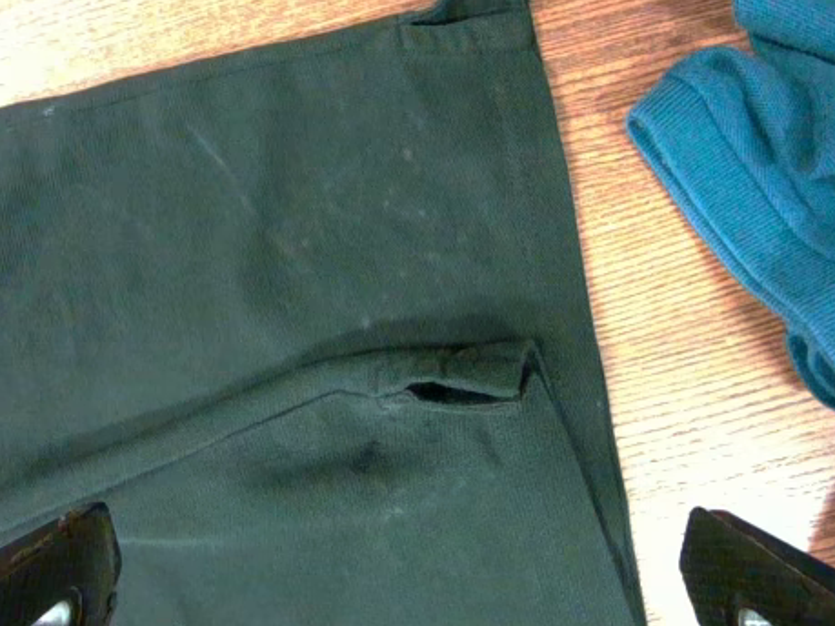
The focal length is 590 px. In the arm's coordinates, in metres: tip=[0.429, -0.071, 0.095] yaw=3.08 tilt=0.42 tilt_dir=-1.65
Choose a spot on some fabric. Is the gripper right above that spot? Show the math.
Fabric: at (821, 144)
Going straight down, the gripper lands at: (411, 418)
Gap right in the picture ≈ 0.124 m
Gap up in the picture ≈ 0.087 m
Picture right, in the arm's axes = (cos(yaw), sin(yaw)) = (cos(3.08), sin(3.08)) = (-0.998, 0.062)
Picture up, in the arm's axes = (-sin(yaw), cos(yaw)) = (-0.062, -0.998)
Move = gap right × picture right + gap up × picture up = 0.124 × (-0.998, 0.062) + 0.087 × (-0.062, -0.998) = (-0.129, -0.079) m
Goal = tip + move = (0.429, -0.071) + (-0.129, -0.079) = (0.300, -0.150) m
Distance to move = √((-0.129)² + (-0.079)²) = 0.151 m
Lined up (within 0.02 m)? 0.151 ≥ 0.02, so no
